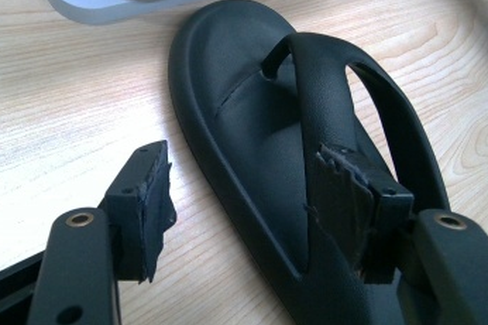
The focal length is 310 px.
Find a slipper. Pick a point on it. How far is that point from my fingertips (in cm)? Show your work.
Where the fingertips would meet: pixel (239, 178), depth ≈ 11.2 cm
Slipper: pixel (260, 92), depth ≈ 18.9 cm
Ahead = object depth - fingertip depth = 18.9 - 11.2 = 7.7 cm
Right of the fingertips ≈ 2.0 cm
Down from the fingertips ≈ -4.8 cm
Straight-line distance = sqrt(ahead^2 + right^2 + down^2) = sqrt(7.7^2 + 2.0^2 + (-4.8)^2) = 9.3 cm
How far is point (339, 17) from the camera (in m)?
0.270
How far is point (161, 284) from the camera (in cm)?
14.5
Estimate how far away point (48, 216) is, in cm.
13.9
